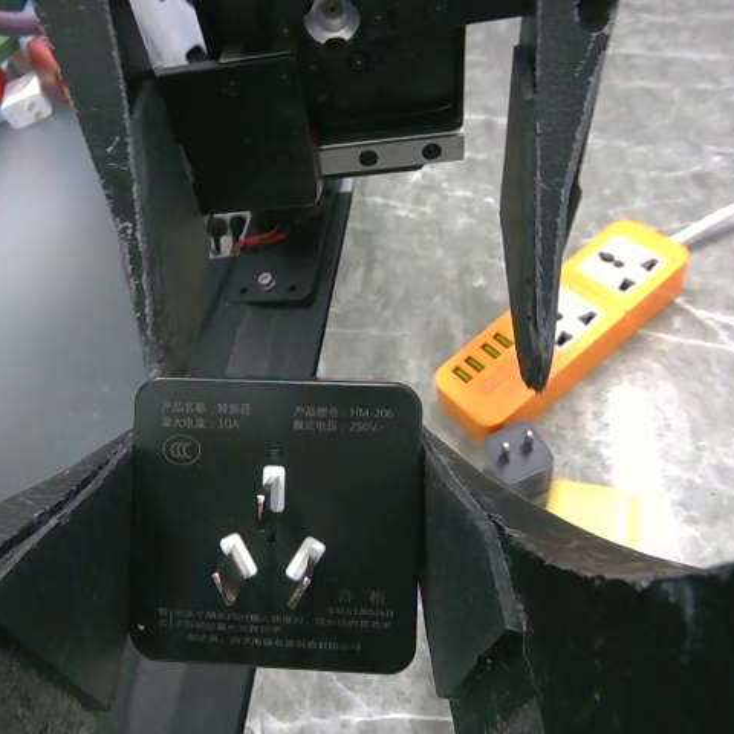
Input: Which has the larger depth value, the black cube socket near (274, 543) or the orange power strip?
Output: Looks like the orange power strip.
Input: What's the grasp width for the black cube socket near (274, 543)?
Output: 0.059 metres or so.
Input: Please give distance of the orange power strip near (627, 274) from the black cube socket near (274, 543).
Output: approx 0.305 metres
